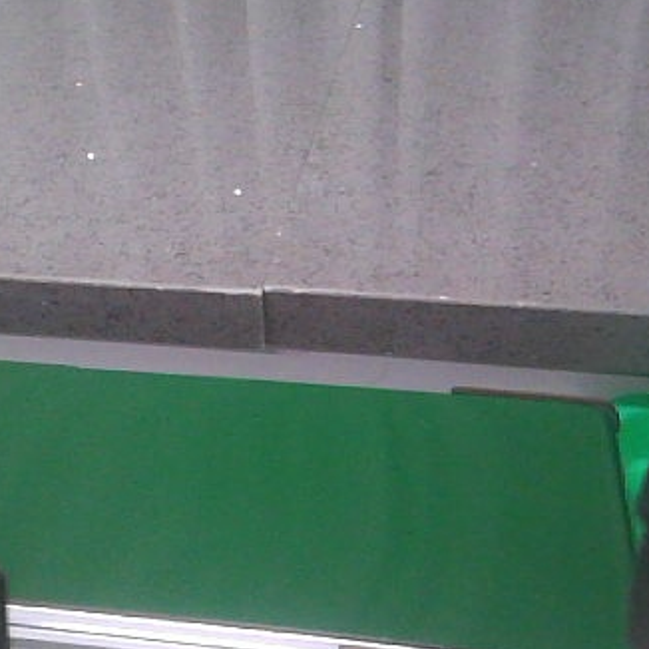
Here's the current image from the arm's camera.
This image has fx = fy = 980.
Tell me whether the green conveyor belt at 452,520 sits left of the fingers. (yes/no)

No.

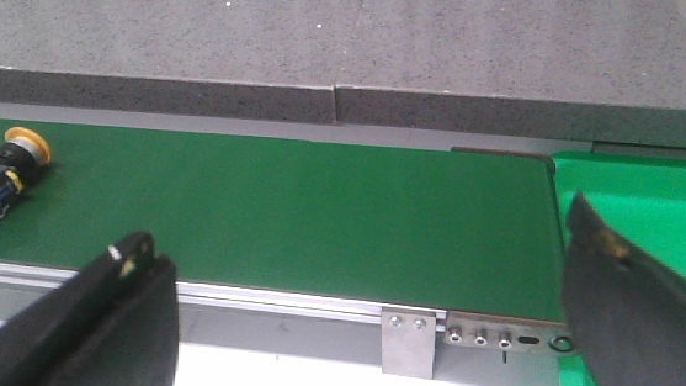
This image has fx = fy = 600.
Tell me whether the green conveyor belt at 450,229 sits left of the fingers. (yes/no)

No.

